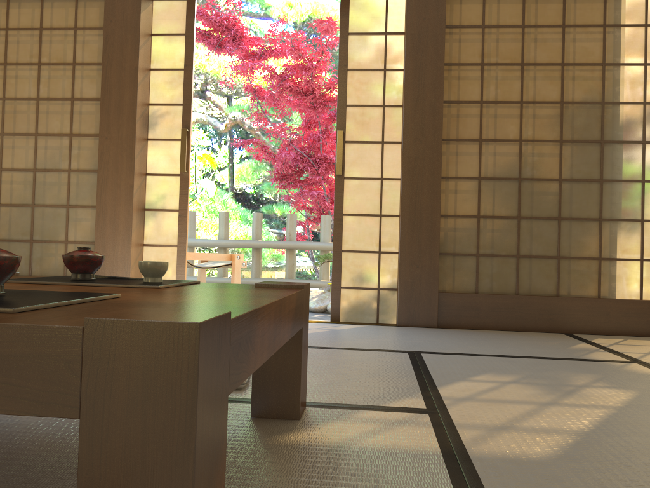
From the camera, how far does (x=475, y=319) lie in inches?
142

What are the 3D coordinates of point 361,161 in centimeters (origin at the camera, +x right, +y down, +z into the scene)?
(25, -57, 386)

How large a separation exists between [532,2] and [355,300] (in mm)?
2275

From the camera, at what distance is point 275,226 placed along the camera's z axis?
10.0 meters

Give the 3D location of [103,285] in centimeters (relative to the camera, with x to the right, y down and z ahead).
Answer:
(-51, 10, 129)

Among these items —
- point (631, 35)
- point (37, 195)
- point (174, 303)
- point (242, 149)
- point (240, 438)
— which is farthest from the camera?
point (242, 149)

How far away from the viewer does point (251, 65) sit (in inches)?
246

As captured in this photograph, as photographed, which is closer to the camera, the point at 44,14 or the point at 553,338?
the point at 553,338

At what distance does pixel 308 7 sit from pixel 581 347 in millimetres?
8853

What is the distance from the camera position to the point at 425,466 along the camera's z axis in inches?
45.6

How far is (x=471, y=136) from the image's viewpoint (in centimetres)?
369

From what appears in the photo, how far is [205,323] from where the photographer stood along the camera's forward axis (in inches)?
24.4

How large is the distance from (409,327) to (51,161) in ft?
8.91

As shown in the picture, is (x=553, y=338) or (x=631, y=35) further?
(x=631, y=35)

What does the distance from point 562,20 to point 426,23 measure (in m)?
0.88

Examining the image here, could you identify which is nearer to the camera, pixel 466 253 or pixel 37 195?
pixel 466 253

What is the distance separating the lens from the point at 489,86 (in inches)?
145

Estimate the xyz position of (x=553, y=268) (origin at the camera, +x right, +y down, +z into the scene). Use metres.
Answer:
(1.47, 0.16, 3.62)

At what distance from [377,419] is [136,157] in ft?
9.59

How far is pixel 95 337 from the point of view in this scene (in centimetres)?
61

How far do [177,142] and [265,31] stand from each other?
6.84m

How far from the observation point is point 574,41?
364 cm

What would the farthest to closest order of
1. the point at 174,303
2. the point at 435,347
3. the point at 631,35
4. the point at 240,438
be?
the point at 631,35 → the point at 435,347 → the point at 240,438 → the point at 174,303
